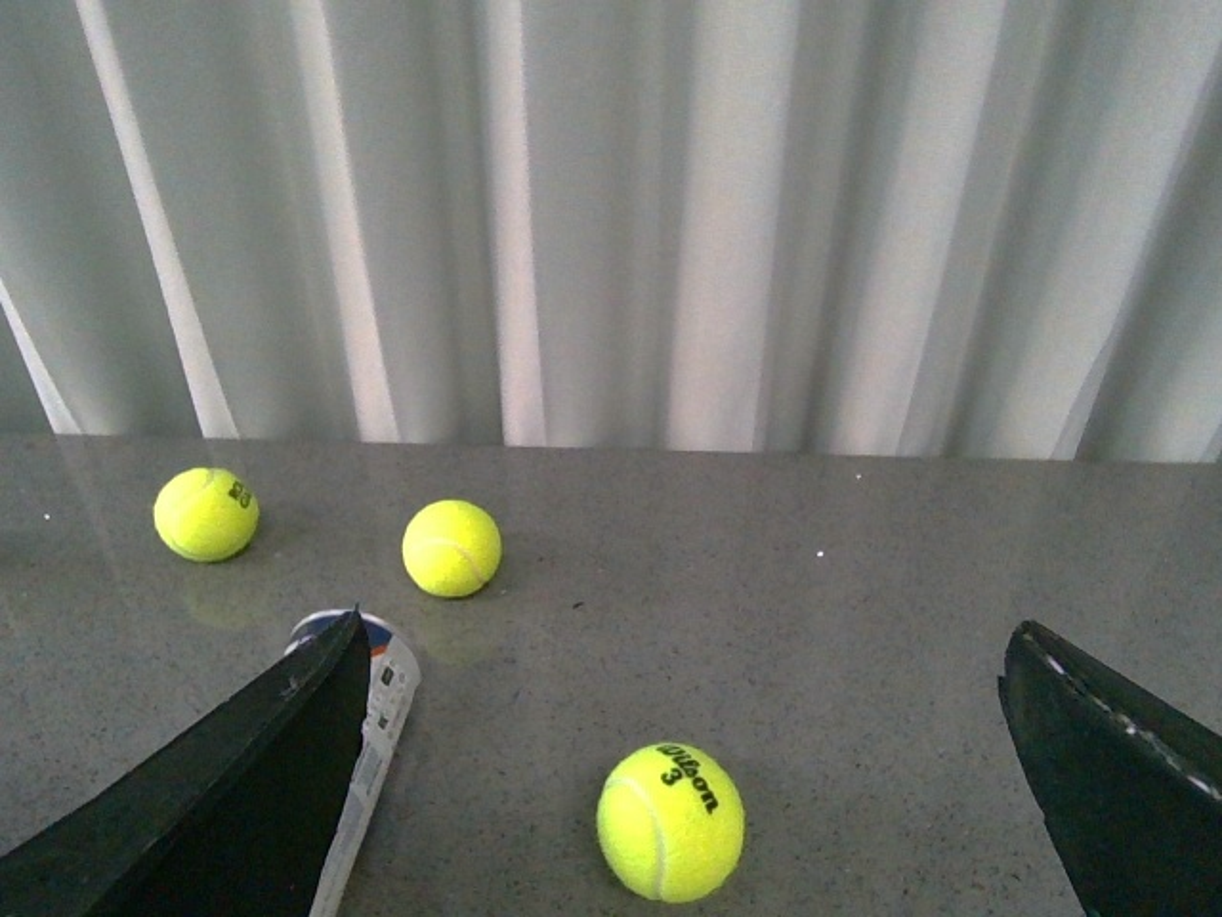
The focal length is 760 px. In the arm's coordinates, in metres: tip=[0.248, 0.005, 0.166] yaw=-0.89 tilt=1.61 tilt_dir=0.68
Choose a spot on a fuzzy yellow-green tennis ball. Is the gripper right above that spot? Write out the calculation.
Fuzzy yellow-green tennis ball: at (673, 822)
Spot straight below the gripper: below the picture
Error right in the picture: about 0.014 m
Error up in the picture: about 0.139 m
Picture right, in the arm's axes = (cos(yaw), sin(yaw)) = (cos(-0.89), sin(-0.89)) = (0.629, -0.777)
Picture up, in the arm's axes = (-sin(yaw), cos(yaw)) = (0.777, 0.629)
Move = error right * picture right + error up * picture up = 0.014 * (0.629, -0.777) + 0.139 * (0.777, 0.629) = (0.117, 0.077) m
New position = tip + move = (0.248, 0.005) + (0.117, 0.077) = (0.365, 0.082) m
Distance to move = sqrt(0.117^2 + 0.077^2) = 0.140 m
Lined up (within 0.02 m)? 0.140 >= 0.02, so no
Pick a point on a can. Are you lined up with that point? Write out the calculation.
Can: at (392, 663)
Spot straight below the gripper: below the picture
Error right in the picture: about -0.135 m
Error up in the picture: about 0.247 m
Picture right, in the arm's axes = (cos(yaw), sin(yaw)) = (cos(-0.89), sin(-0.89)) = (0.629, -0.777)
Picture up, in the arm's axes = (-sin(yaw), cos(yaw)) = (0.777, 0.629)
Move = error right * picture right + error up * picture up = -0.135 * (0.629, -0.777) + 0.247 * (0.777, 0.629) = (0.107, 0.260) m
New position = tip + move = (0.248, 0.005) + (0.107, 0.260) = (0.355, 0.265) m
Distance to move = sqrt(0.107^2 + 0.260^2) = 0.281 m
Lined up (within 0.02 m)? 0.281 >= 0.02, so no
